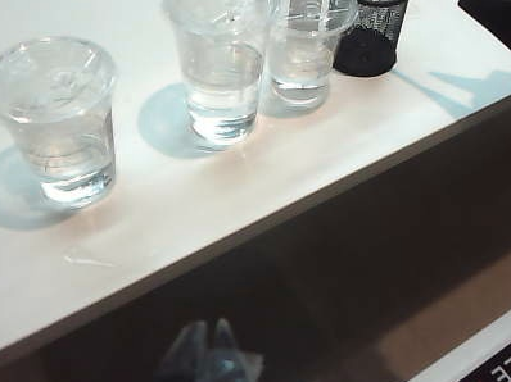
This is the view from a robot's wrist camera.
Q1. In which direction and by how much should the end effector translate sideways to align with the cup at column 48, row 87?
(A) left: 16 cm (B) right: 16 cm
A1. A

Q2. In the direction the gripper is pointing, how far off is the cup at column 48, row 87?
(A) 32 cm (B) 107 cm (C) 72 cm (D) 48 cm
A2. A

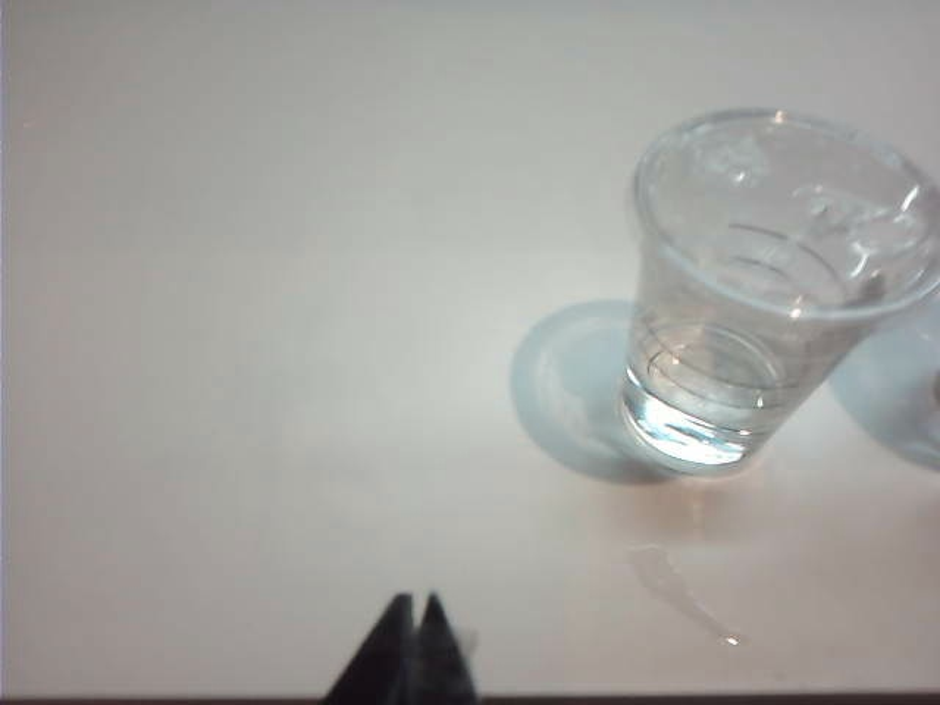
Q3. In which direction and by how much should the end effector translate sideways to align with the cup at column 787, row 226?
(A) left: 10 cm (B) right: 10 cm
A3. B

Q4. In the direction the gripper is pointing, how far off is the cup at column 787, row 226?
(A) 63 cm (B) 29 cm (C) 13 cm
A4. C

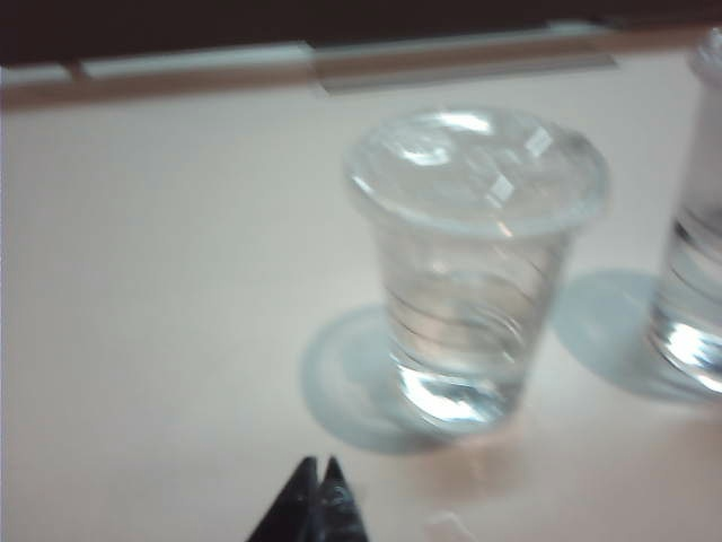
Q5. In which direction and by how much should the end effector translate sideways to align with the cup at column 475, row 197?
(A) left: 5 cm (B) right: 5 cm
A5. B

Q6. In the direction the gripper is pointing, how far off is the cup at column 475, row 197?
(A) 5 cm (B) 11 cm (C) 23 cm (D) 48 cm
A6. B

